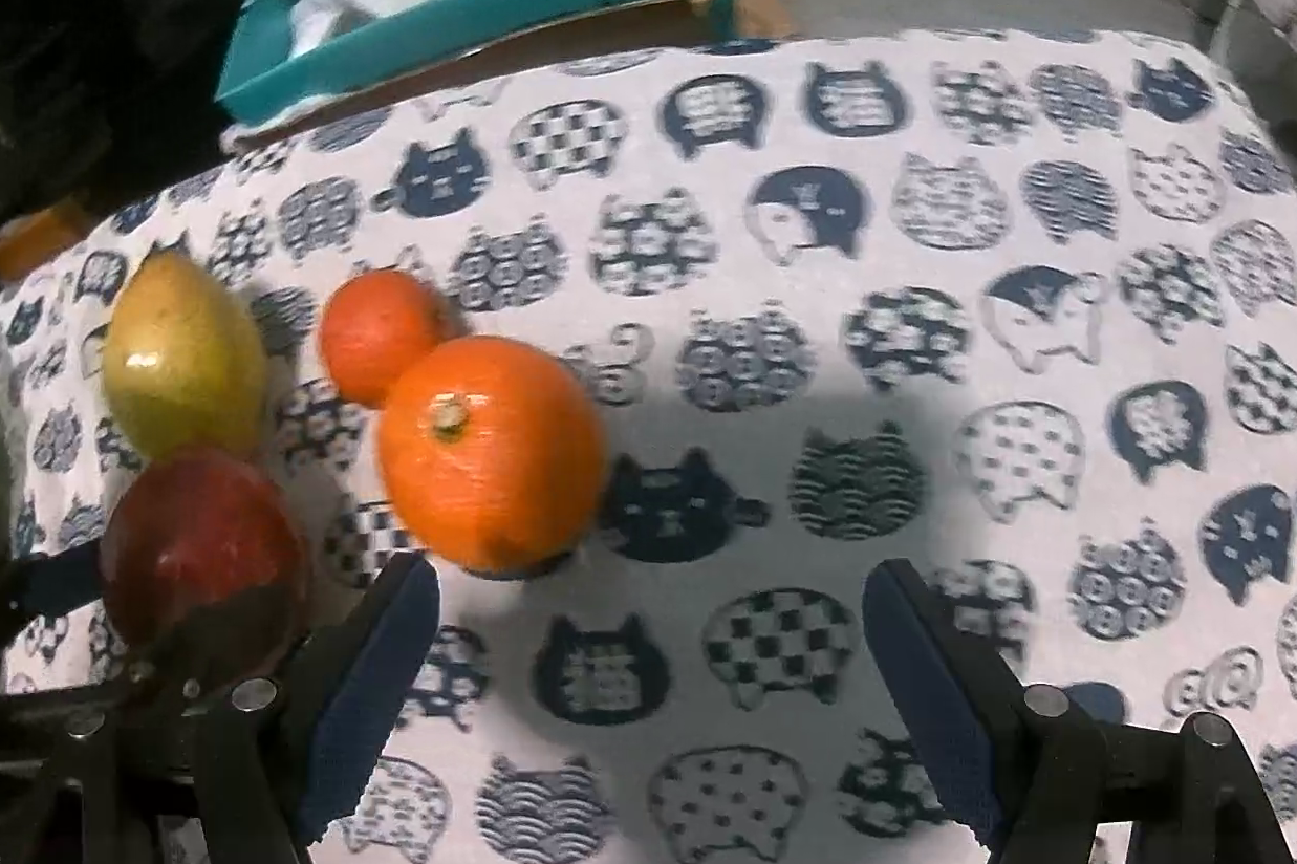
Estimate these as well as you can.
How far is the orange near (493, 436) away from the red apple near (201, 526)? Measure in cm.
Estimated: 9 centimetres.

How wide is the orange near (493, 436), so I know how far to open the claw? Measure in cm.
Probably around 6 centimetres.

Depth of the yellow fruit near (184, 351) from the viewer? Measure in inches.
Depth: 7 inches.

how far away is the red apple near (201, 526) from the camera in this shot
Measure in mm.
Roughly 140 millimetres.

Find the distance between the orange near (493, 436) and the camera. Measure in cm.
15 centimetres.

